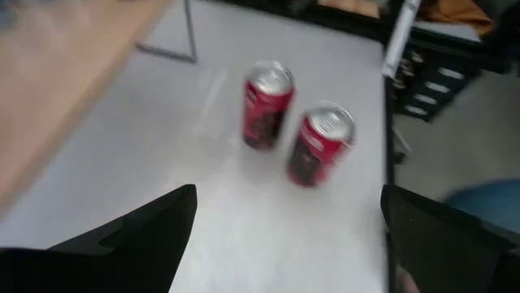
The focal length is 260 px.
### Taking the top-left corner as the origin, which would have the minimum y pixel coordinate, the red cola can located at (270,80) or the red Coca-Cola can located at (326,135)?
The red cola can.

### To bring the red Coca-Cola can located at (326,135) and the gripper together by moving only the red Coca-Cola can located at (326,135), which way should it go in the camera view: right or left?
Left.

